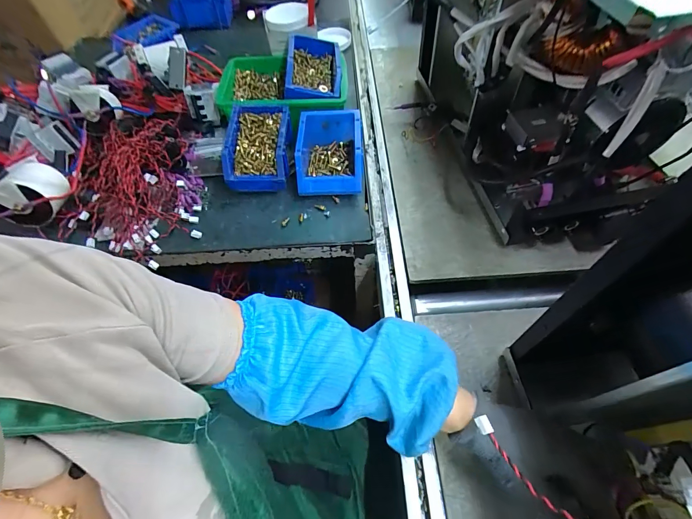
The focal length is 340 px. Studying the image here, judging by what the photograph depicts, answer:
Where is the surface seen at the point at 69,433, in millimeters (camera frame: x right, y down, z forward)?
(-132, 83, 162)

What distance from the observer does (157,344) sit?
224 mm

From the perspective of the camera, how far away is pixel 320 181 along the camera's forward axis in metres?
0.561

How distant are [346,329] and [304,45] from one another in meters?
0.649

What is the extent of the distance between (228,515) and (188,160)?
0.580 meters

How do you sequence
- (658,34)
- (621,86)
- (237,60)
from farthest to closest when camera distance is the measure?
(237,60), (621,86), (658,34)

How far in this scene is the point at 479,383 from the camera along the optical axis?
1.413 ft

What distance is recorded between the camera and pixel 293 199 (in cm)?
58.9

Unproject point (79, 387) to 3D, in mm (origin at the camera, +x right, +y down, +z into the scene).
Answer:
(-141, 68, 179)

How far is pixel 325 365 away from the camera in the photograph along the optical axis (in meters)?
0.312

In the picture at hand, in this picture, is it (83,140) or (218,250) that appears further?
(83,140)

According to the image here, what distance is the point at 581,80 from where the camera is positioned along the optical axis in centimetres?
43.2

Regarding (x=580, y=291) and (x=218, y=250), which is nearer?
(x=580, y=291)

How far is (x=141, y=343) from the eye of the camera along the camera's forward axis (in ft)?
0.701

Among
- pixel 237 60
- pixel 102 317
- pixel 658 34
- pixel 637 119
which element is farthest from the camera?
pixel 237 60

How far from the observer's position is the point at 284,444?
0.448 m

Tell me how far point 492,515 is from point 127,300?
0.416 meters

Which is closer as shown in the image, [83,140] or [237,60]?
[83,140]

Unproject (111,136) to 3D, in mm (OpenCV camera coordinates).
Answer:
(-429, -225, 620)

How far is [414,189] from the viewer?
0.626 m

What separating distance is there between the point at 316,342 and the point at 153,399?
0.476 ft

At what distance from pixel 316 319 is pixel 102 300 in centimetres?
17.9

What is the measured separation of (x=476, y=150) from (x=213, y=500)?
0.621 m
